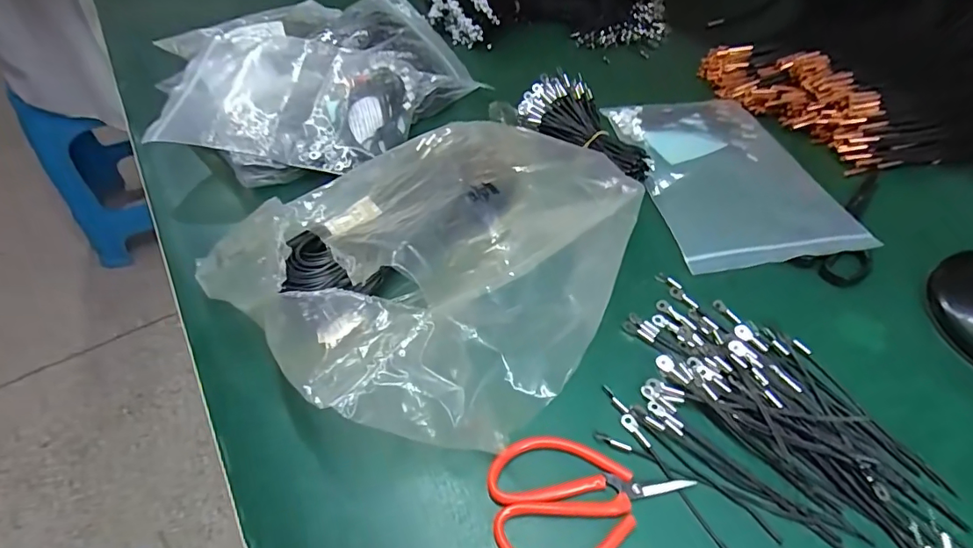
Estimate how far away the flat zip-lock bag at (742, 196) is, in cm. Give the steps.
Edges: (602, 108), (881, 244)
Physical size ≈ 29.0 cm
Size in the image = √((881 - 602)² + (244 - 108)²) = 310 px
Focal length ≈ 500 px
Distance from the camera = focal length × physical size / size in the image = 500 × 29.0 / 310 = 46.8 cm
